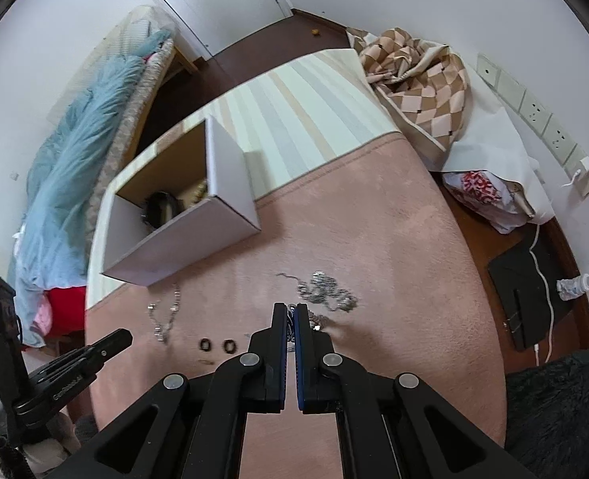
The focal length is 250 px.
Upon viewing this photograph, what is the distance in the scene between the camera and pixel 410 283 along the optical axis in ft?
0.542

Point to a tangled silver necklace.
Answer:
(327,292)

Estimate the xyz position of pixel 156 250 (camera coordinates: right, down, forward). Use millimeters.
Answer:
(-130, 9, 206)

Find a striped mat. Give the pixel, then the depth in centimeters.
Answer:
(292, 108), 28.4 centimeters

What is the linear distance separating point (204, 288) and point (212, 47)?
2.425 m

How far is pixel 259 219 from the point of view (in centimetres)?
23.7

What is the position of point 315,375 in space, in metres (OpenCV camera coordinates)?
(0.007, 0.045, 0.072)

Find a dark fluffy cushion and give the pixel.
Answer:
(558,419)

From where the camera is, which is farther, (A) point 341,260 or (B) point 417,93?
(B) point 417,93

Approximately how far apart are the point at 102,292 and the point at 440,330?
0.465m

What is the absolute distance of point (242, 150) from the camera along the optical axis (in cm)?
28.7

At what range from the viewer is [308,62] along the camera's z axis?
32.1 centimetres

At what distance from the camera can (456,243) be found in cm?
16.1

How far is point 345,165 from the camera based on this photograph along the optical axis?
223 mm

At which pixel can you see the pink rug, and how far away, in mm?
(371,224), 193 mm

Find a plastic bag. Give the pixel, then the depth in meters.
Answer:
(486,196), 0.405 meters

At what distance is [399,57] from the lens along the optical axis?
0.493m

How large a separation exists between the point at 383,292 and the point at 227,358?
0.144 m

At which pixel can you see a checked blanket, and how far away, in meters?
(415, 81), 0.523 meters

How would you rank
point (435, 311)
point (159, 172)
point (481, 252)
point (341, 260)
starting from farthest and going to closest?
point (481, 252)
point (159, 172)
point (341, 260)
point (435, 311)

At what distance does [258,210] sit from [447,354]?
211 millimetres

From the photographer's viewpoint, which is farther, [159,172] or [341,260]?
[159,172]

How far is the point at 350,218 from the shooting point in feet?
0.662
